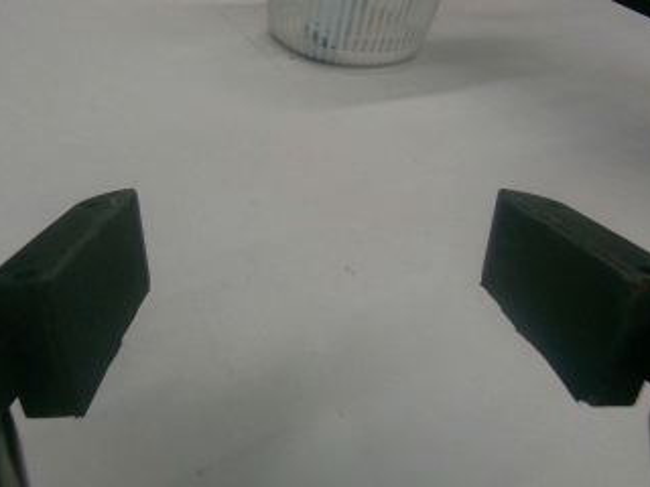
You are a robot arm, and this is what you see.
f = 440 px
Query: Need depth of the distant basket located at (352, 31) from the camera.
a. 939 millimetres b. 532 millimetres c. 171 millimetres d. 301 millimetres
Result: d.
Query: Depth to the spot at pixel (80, 179), please.
a. 651 millimetres b. 192 millimetres c. 1197 millimetres d. 354 millimetres
Result: b.
Query: Which is closer to where the photo was taken from, the spot at pixel (429, 59) or the spot at pixel (326, 207)?
a. the spot at pixel (326, 207) b. the spot at pixel (429, 59)
Result: a.
